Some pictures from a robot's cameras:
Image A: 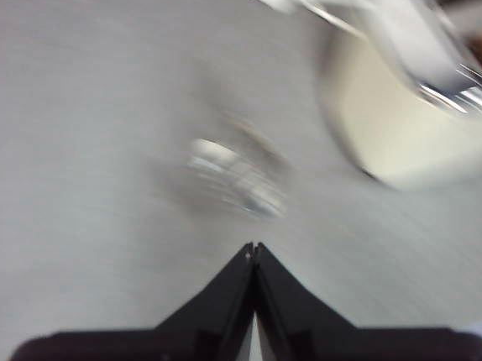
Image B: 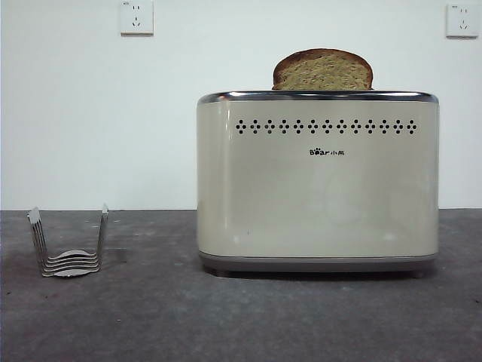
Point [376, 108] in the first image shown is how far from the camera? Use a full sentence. The estimated depth of point [376, 108] in the first image shown from the camera is 40.2 centimeters.
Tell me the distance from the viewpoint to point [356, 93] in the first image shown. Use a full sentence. From where the picture was taken, point [356, 93] in the first image shown is about 43.9 centimeters away.
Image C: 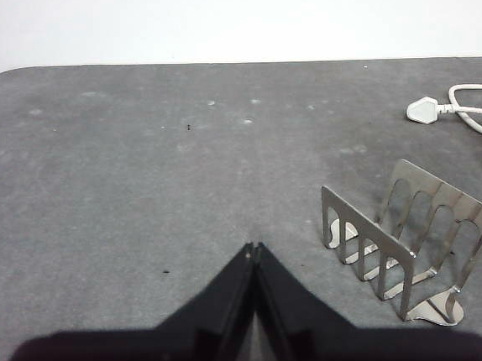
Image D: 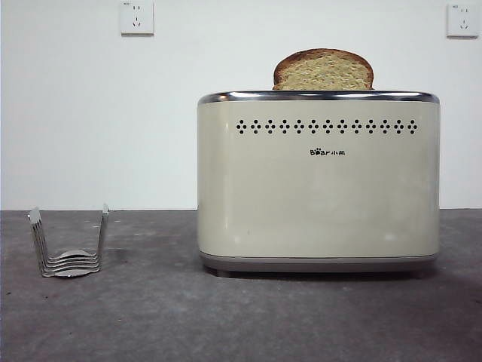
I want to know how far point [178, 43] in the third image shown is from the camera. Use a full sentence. The range from the camera to point [178, 43] in the third image shown is 71.4 centimeters.
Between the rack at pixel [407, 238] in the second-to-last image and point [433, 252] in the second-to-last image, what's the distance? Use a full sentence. distance from the rack at pixel [407, 238] in the second-to-last image to point [433, 252] in the second-to-last image is roughly 2.3 centimeters
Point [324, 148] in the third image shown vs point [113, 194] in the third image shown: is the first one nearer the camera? No
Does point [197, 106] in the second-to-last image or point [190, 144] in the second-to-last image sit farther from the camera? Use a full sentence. Comparing point [197, 106] in the second-to-last image with point [190, 144] in the second-to-last image, the object at greater depth is point [197, 106] in the second-to-last image.
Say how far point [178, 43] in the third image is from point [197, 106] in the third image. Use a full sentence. The vector from point [178, 43] in the third image to point [197, 106] in the third image has a length of 22.2 centimeters.
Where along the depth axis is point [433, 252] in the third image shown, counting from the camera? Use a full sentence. From the lens, point [433, 252] in the third image shown is about 29.8 centimeters away.
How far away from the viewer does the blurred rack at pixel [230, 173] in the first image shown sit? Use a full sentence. The camera is separated from the blurred rack at pixel [230, 173] in the first image shown by 48.4 centimeters.
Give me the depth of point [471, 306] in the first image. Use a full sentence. The depth of point [471, 306] in the first image is 41.2 centimeters.
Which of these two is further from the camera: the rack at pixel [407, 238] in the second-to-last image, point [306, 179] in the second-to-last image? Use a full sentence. When the rack at pixel [407, 238] in the second-to-last image and point [306, 179] in the second-to-last image are compared by camera distance, the farther is point [306, 179] in the second-to-last image.
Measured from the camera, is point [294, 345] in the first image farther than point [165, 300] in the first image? No
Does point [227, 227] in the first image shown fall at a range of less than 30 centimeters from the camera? No
